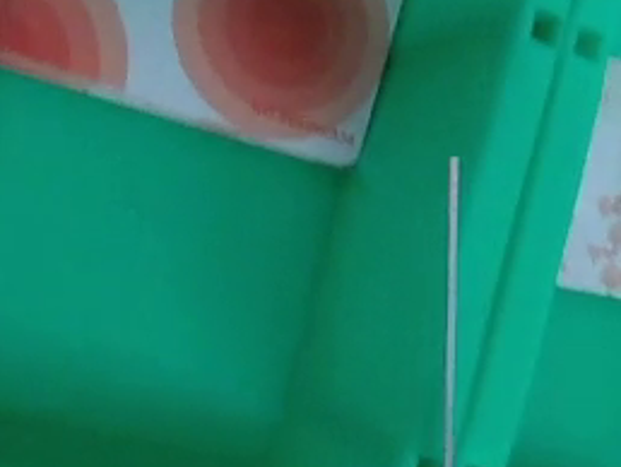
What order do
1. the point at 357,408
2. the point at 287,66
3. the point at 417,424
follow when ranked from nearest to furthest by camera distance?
the point at 417,424, the point at 357,408, the point at 287,66

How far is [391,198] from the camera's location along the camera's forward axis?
215 millimetres

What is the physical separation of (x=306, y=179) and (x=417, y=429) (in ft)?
0.29

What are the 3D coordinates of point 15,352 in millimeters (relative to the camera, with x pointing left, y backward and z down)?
(67, -227, 27)

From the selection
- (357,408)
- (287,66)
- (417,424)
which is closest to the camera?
(417,424)

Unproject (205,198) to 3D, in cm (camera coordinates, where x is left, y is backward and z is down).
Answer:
(2.5, -23.8, -0.9)

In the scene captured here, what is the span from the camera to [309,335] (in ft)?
0.80

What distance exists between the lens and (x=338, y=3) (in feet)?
0.76

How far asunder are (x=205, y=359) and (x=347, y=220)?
4.9 cm

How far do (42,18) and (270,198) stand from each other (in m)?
0.07

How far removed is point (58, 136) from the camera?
0.23 m

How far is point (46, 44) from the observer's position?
0.705 ft

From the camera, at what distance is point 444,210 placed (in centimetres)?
18.6

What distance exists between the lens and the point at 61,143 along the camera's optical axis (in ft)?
0.75

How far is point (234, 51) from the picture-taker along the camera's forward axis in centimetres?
22.6

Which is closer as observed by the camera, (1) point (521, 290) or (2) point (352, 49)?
(1) point (521, 290)

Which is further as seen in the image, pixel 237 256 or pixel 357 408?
pixel 237 256

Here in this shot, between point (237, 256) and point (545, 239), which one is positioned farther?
point (237, 256)

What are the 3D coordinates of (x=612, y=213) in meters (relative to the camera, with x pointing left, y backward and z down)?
(-0.087, -0.264, -0.006)

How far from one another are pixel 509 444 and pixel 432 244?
42mm

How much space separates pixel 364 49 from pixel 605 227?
0.290 ft

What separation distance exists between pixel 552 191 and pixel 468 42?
0.04 m

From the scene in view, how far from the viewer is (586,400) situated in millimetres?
274
